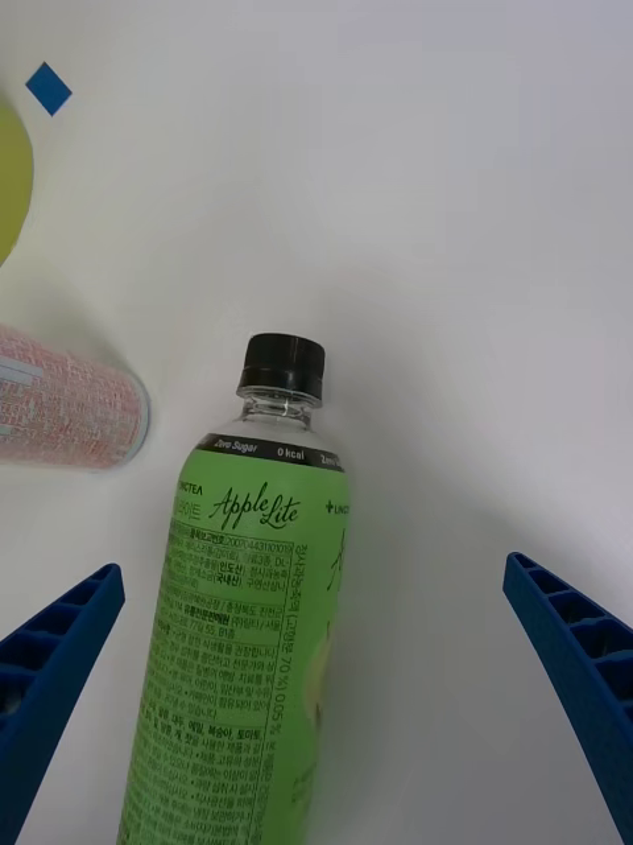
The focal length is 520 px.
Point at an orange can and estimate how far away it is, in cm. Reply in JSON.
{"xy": [65, 399], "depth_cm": 19.7}
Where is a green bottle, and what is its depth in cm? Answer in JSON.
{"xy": [252, 648], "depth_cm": 15.6}
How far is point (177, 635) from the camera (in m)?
0.161
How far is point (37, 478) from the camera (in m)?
0.267
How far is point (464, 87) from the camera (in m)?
0.229
